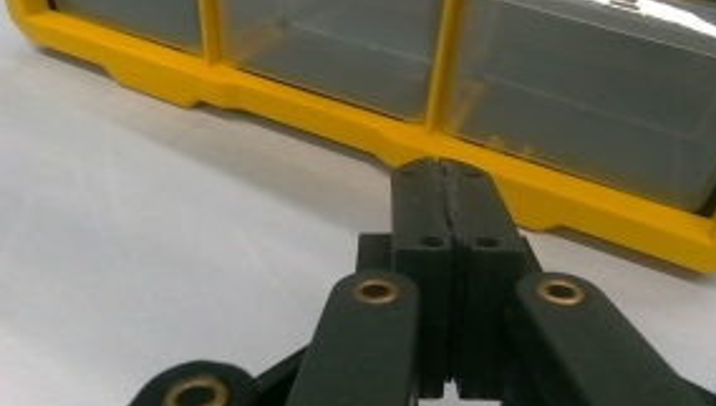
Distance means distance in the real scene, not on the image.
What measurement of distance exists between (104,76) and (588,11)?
0.848 ft

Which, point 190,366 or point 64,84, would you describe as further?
point 64,84

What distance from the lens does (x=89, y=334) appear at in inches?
7.23

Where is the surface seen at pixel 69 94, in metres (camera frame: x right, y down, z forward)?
(-0.152, -0.058, 0.298)

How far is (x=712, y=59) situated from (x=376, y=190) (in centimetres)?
13.9

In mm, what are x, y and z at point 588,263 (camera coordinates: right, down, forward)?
(95, 25, 219)

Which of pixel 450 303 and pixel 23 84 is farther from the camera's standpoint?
pixel 23 84

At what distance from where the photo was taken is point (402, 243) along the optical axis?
85mm

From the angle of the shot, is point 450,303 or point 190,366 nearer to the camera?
point 190,366

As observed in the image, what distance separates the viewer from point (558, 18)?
19.2 centimetres

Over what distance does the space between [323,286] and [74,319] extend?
0.084 m

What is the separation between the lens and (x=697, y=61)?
17.7 cm

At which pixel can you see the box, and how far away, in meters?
(563, 51), 0.198 meters

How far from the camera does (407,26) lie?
22.1 centimetres

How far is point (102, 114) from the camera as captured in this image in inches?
11.23

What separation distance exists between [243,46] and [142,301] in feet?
0.438

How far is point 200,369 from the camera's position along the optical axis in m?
0.064

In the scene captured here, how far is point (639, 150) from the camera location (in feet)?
0.669
